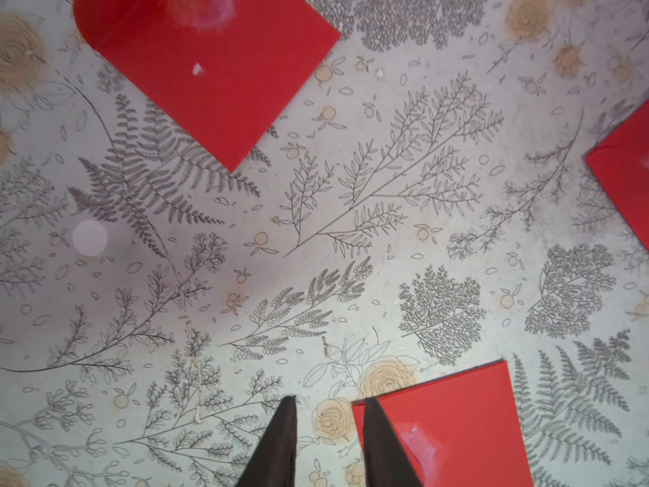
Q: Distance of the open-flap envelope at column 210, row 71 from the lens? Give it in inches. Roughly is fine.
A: approx. 7 inches
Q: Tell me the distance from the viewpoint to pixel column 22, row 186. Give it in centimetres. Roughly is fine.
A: approx. 18 centimetres
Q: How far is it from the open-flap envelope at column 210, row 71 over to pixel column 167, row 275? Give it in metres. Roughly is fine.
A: approx. 0.12 metres
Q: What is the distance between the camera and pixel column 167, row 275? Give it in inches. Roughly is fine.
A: approx. 7 inches
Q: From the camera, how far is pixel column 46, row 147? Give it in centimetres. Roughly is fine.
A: approx. 18 centimetres
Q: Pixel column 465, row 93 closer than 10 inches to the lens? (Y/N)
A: Y
